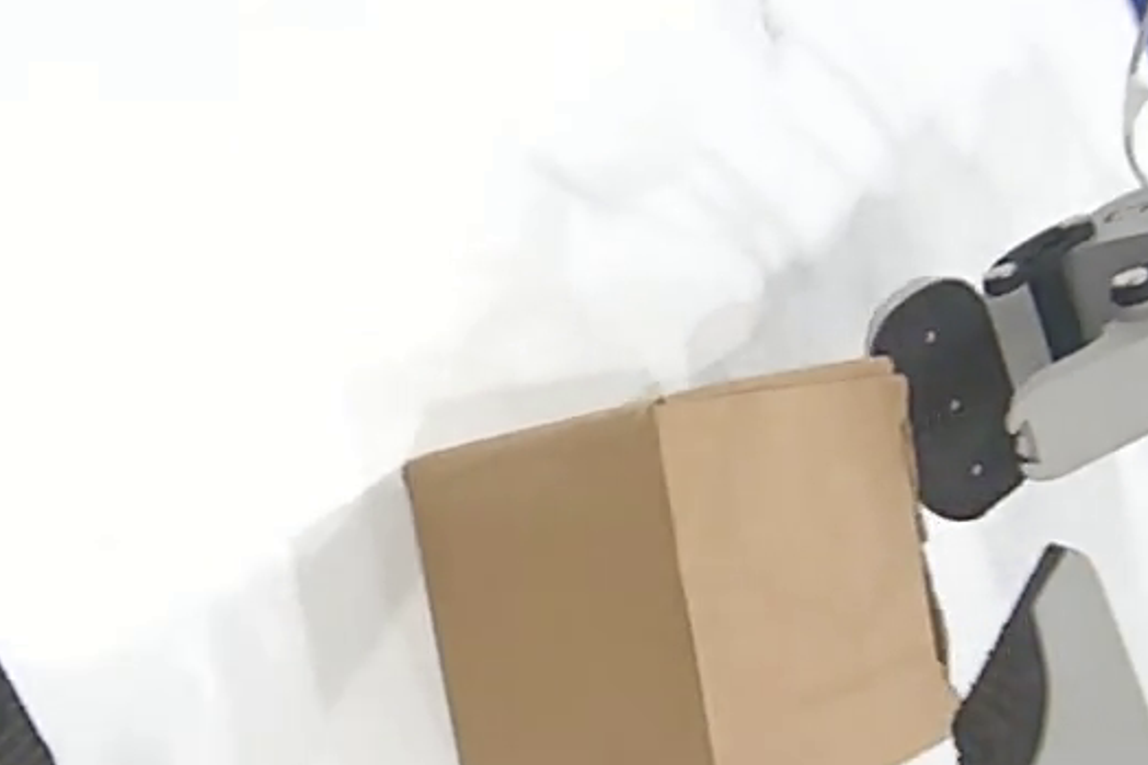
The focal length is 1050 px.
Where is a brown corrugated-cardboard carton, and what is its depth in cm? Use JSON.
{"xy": [680, 603], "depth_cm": 18.3}
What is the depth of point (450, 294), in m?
0.258
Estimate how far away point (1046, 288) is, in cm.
26.7
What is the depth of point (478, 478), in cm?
22.2
